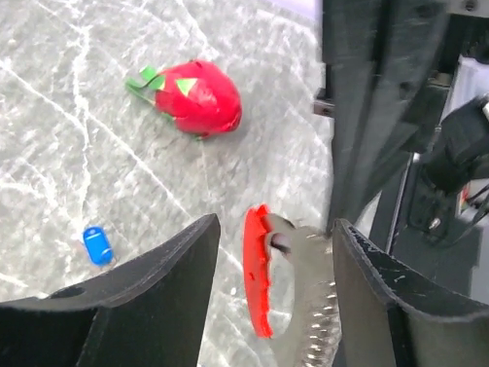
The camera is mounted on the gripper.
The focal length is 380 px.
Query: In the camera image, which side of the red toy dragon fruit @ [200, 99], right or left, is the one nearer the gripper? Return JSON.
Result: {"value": "right"}
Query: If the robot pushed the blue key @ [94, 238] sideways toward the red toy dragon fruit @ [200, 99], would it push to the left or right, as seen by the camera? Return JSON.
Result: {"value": "right"}
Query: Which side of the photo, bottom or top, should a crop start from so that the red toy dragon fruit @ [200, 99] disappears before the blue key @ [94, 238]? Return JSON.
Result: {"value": "top"}
